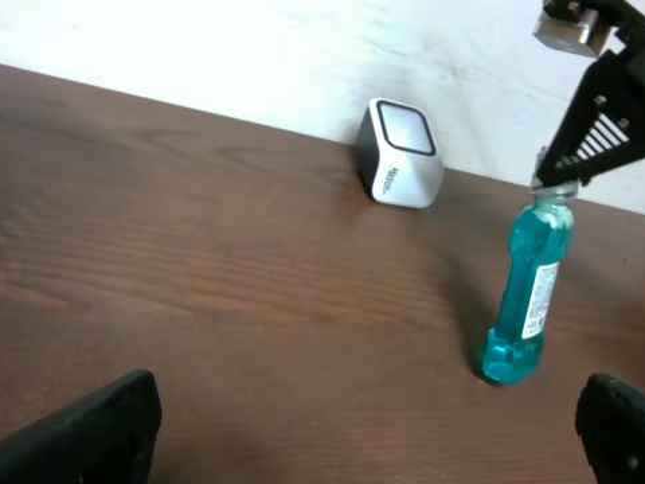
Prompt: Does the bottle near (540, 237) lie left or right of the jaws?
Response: right

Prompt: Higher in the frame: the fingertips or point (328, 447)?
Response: the fingertips

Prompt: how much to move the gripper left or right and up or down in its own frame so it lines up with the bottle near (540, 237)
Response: right by 12.1 cm, down by 5.7 cm

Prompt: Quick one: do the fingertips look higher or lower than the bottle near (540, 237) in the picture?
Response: lower

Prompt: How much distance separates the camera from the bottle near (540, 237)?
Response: 30.2 cm

